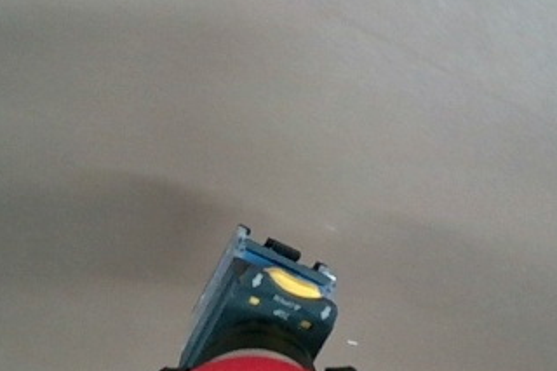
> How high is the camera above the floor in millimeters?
Roughly 257 millimetres.
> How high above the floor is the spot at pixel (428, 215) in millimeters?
Roughly 0 millimetres.
